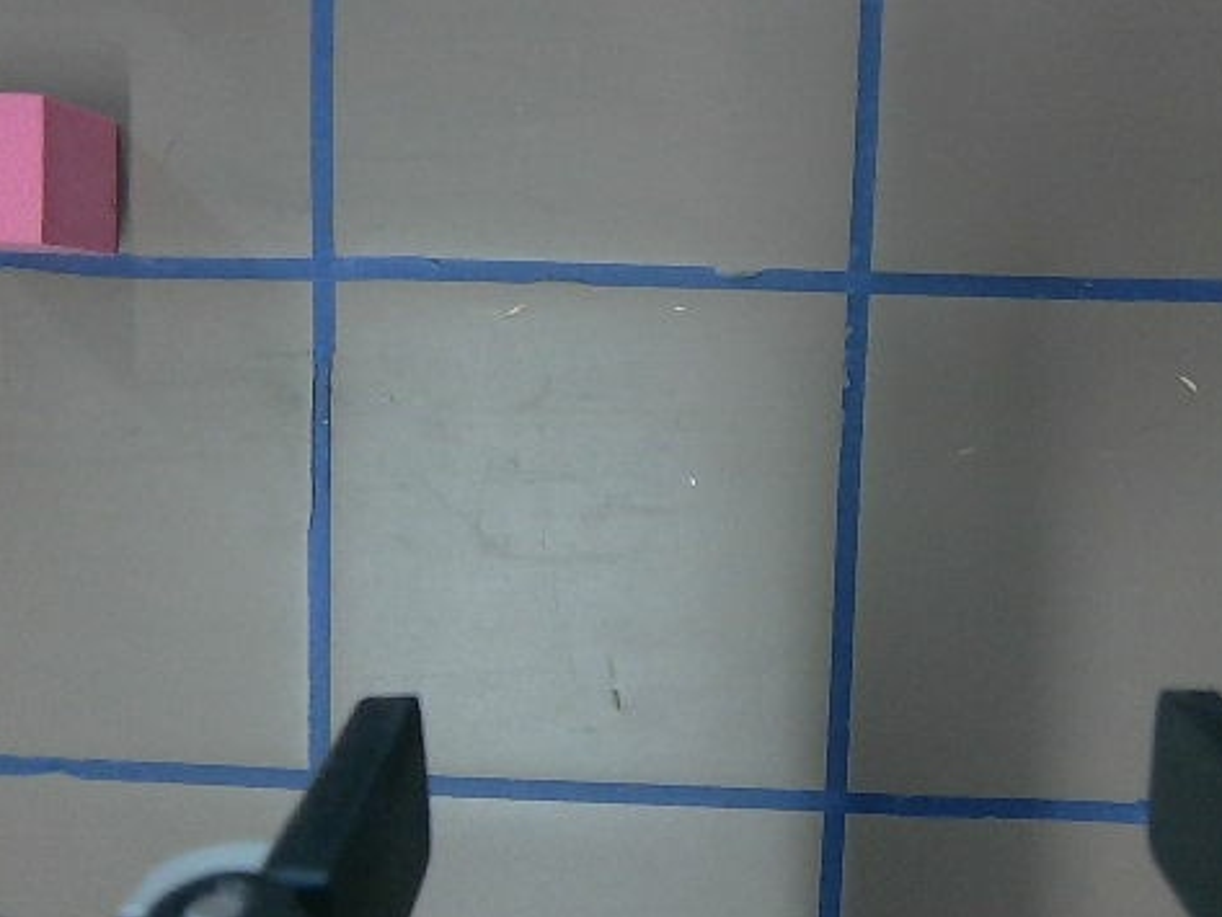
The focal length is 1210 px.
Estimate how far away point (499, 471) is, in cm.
54.6
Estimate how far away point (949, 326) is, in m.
0.535
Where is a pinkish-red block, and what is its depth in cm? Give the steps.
Position in the image: (6, 169)
Edge pixels: (11, 91), (11, 246)
Apparent span = 246 - 91 = 155 px
Physical span ~ 6.1 cm
Distance from the camera = focal length * physical span / apparent span = 1210 * 6.1 / 155 = 47.6 cm
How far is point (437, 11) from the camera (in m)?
0.528
